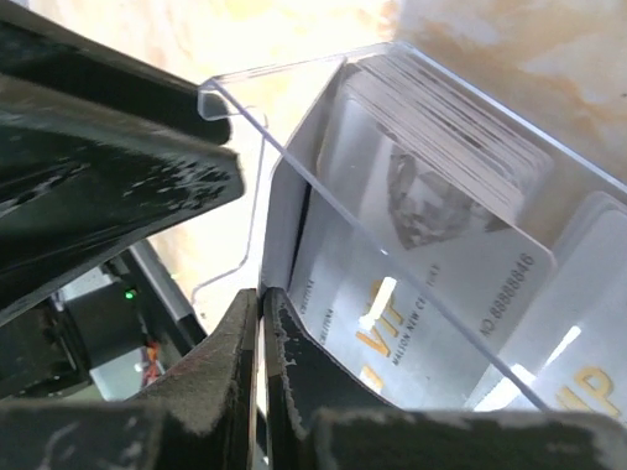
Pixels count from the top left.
What's the distance to the spot at pixel (142, 261) from the camera position? Answer in m. Answer: approximately 0.434 m
What's the distance to the spot at pixel (79, 348) from the camera position? Answer in m. Answer: approximately 0.418 m
From where this photo was taken, how far away is the spot at pixel (380, 3)? Answer in m. Answer: approximately 0.154 m
Of the spot at pixel (189, 210) and the spot at pixel (432, 56), which is a longer way from the camera? Answer: the spot at pixel (432, 56)
Along the viewing direction, how far away is the spot at pixel (108, 374)? Answer in m. Answer: approximately 0.451 m
